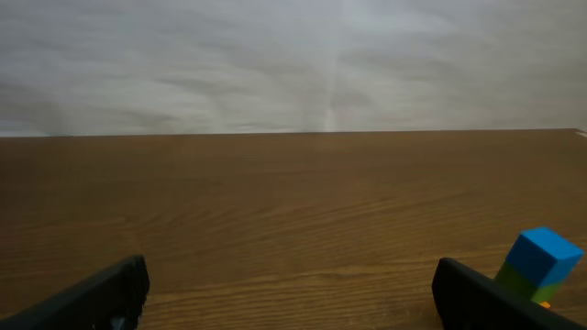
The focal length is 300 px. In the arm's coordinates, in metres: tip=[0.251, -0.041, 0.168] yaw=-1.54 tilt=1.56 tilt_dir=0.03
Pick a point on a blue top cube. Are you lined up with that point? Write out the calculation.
Blue top cube: at (542, 260)
Spot straight below the gripper: below the picture
Gap right in the picture ≈ 0.186 m
Gap up in the picture ≈ 0.101 m
Picture right, in the arm's axes = (cos(yaw), sin(yaw)) = (cos(-1.54), sin(-1.54)) = (0.031, -1.000)
Picture up, in the arm's axes = (-sin(yaw), cos(yaw)) = (1.000, 0.031)
Move = gap right · picture right + gap up · picture up = 0.186 · (0.031, -1.000) + 0.101 · (1.000, 0.031) = (0.107, -0.183) m
Goal = tip + move = (0.251, -0.041) + (0.107, -0.183) = (0.358, -0.224) m
Distance to move = √(0.107² + (-0.183)²) = 0.212 m
Lined up (within 0.02 m)? 0.212 ≥ 0.02, so no
